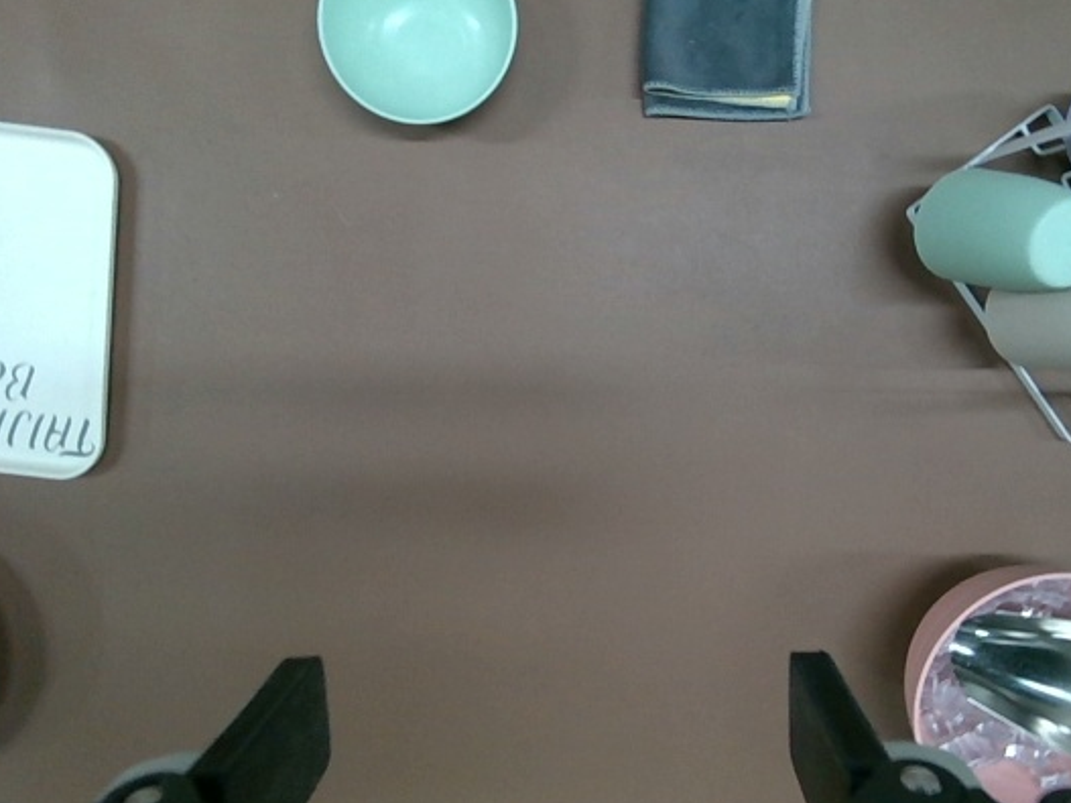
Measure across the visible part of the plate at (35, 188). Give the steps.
Actual span ≈ 26.7 cm
Edges: (37, 129), (37, 476)
Span in pixels = 476 - 129 = 347 px
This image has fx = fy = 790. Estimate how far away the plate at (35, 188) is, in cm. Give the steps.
Depth = focal length * actual span / span in pixels = 790 * 26.7 / 347 = 60.8 cm
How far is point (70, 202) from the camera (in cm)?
59.2
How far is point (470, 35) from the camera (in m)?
0.572
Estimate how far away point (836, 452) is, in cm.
61.8
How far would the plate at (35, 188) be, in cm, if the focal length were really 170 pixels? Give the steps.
Depth = focal length * actual span / span in pixels = 170 * 26.7 / 347 = 13.1 cm
